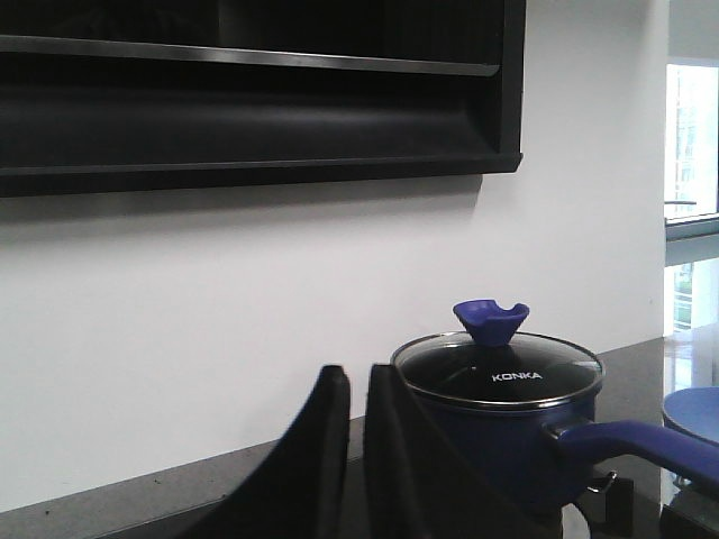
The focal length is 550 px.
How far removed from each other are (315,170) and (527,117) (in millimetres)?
350

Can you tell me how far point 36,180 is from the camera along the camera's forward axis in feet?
1.485

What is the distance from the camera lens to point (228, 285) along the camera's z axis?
23.75 inches

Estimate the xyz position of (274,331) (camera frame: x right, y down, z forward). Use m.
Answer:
(-0.098, 0.097, 0.634)

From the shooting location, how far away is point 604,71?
81.2 cm

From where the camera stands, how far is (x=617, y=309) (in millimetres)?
888

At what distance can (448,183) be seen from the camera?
0.718 meters

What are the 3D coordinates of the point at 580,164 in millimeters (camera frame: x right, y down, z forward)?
(322, -121, 815)

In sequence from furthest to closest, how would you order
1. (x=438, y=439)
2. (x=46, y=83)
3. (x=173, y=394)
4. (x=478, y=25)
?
(x=478, y=25)
(x=173, y=394)
(x=46, y=83)
(x=438, y=439)

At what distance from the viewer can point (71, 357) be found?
1.771 feet

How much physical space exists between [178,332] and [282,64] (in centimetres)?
29.4

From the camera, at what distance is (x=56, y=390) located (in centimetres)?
53.8

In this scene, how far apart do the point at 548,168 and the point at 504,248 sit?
0.132m

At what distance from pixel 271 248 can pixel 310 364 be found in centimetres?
15.0

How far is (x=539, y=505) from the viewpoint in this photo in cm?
38.9

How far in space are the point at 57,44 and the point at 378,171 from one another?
1.036 ft

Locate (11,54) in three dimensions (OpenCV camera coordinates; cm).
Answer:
(-27.2, -15.1, 43.7)

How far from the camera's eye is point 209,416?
61.2 cm

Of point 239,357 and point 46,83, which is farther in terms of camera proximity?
point 239,357

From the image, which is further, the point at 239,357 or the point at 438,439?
the point at 239,357

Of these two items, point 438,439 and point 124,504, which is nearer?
point 438,439

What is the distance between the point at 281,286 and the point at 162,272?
130mm

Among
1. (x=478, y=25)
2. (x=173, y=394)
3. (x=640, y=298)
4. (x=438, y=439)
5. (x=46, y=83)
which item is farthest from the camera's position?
(x=640, y=298)
